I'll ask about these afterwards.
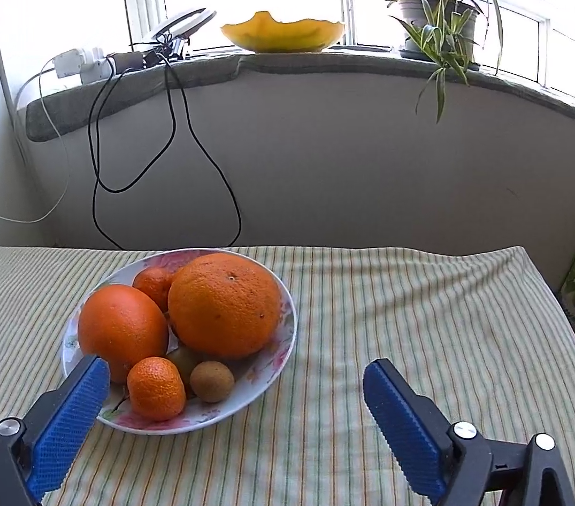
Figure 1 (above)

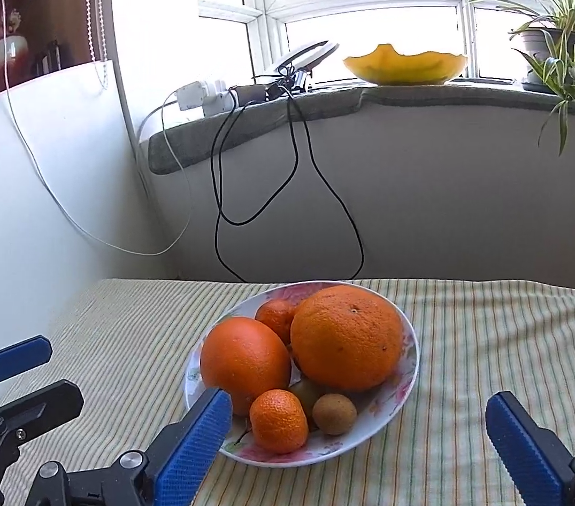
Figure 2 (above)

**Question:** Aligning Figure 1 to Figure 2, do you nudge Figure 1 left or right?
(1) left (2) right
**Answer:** (2)

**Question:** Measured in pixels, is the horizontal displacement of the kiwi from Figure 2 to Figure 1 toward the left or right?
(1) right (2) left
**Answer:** (2)

